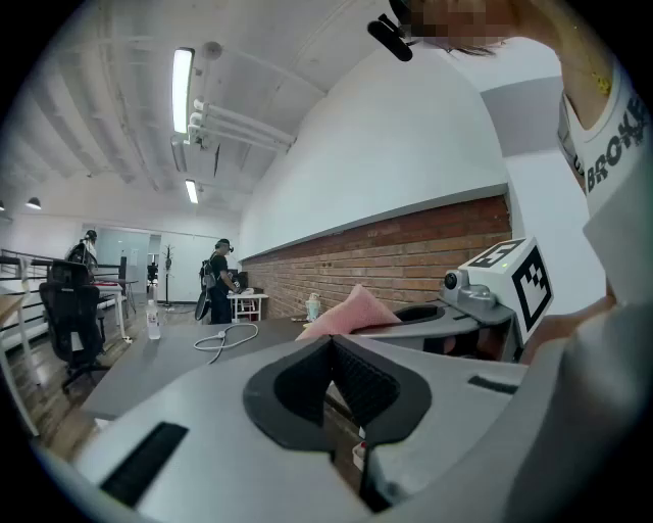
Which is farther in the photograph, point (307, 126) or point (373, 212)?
point (307, 126)

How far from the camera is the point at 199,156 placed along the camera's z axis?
1.851 meters

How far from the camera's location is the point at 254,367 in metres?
0.063

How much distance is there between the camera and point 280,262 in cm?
202.7

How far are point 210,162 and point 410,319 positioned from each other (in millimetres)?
3379

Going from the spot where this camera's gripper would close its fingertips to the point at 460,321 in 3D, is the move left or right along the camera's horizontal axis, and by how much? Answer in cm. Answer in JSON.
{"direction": "right", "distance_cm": 9.6}

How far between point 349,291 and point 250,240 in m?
2.816

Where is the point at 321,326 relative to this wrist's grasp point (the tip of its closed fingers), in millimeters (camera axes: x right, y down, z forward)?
(-13, 2, 12)

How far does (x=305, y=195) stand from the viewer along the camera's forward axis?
1331 millimetres

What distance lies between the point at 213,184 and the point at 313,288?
3.906 m

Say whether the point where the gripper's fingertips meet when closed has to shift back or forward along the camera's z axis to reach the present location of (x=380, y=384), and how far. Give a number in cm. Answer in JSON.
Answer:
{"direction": "back", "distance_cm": 5.0}

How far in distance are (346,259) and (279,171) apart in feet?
6.228

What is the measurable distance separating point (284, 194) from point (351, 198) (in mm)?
1197

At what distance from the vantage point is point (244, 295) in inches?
87.03

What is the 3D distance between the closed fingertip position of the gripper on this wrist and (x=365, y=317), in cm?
2.7

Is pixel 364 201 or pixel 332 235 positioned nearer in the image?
pixel 364 201

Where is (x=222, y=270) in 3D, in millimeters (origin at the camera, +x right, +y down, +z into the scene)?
(-1574, 162, 2060)

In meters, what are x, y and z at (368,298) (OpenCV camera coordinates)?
(0.034, 0.032, 0.122)

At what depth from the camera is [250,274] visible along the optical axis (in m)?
3.482

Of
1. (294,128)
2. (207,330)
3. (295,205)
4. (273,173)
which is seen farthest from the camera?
(273,173)

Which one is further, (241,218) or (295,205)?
(241,218)

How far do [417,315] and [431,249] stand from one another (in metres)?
0.635

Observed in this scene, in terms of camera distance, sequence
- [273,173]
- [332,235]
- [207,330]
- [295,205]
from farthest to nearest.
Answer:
[273,173], [295,205], [332,235], [207,330]

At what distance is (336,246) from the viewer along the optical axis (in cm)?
115.6

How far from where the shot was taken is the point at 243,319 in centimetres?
236.2

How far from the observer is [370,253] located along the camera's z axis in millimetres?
910

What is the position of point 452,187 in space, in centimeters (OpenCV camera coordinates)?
(46.6, -26.9, 45.2)
